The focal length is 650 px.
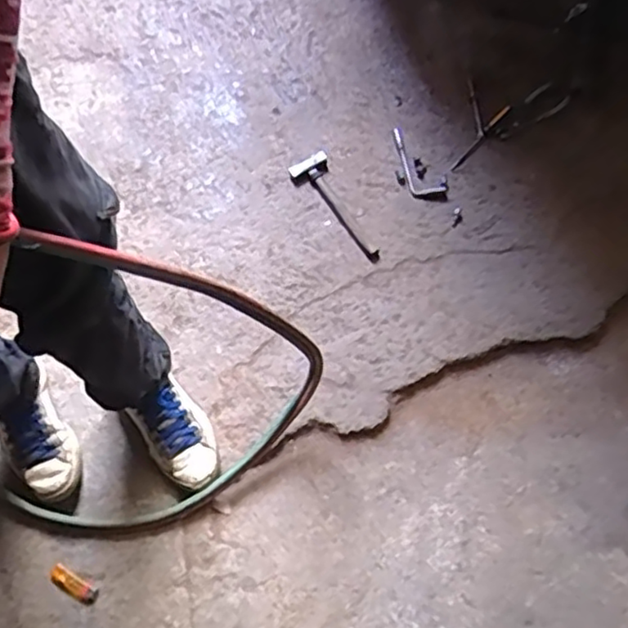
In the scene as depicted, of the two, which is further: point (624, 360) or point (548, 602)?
point (624, 360)

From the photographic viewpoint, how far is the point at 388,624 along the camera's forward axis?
1.034 meters

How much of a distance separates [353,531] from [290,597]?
14.7 cm

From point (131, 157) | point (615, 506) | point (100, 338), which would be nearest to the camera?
point (100, 338)

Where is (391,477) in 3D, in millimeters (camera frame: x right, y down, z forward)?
(135, 286, 1139)

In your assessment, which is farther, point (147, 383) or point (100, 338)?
point (147, 383)

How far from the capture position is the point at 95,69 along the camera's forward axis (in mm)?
1544

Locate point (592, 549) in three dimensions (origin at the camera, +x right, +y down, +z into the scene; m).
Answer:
(0.466, 0.394, 1.092)

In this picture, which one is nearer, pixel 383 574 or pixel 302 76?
pixel 383 574

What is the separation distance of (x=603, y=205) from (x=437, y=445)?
61.2cm

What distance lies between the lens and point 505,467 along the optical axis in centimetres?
114.6

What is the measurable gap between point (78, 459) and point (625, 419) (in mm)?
972

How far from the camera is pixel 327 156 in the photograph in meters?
1.421

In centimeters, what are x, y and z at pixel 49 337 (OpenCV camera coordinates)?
(-30.7, 2.7, 75.8)

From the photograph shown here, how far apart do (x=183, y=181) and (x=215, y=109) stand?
0.715 ft

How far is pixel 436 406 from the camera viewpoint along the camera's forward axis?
119.7 centimetres

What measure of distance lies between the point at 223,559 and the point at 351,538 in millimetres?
214

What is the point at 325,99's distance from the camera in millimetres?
1508

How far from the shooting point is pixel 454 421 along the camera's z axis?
1.187 meters

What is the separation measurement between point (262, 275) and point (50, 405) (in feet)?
1.493

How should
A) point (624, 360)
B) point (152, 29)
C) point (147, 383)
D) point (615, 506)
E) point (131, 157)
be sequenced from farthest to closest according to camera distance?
point (152, 29), point (131, 157), point (624, 360), point (615, 506), point (147, 383)

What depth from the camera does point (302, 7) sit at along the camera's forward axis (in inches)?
64.90

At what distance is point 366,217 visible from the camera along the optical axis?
53.81 inches
